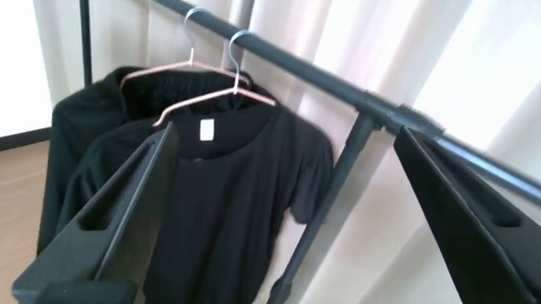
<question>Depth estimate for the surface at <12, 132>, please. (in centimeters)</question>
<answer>roughly 144.3 centimeters</answer>
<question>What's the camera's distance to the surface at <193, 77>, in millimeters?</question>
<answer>roughly 543 millimeters</answer>
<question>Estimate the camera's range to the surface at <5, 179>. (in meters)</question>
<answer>roughly 1.356 meters</answer>
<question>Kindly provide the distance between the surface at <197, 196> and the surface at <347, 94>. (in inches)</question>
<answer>roughly 13.2 inches</answer>
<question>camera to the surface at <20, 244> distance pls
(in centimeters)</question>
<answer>roughly 115.9 centimeters</answer>
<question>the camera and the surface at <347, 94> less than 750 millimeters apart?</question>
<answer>yes</answer>
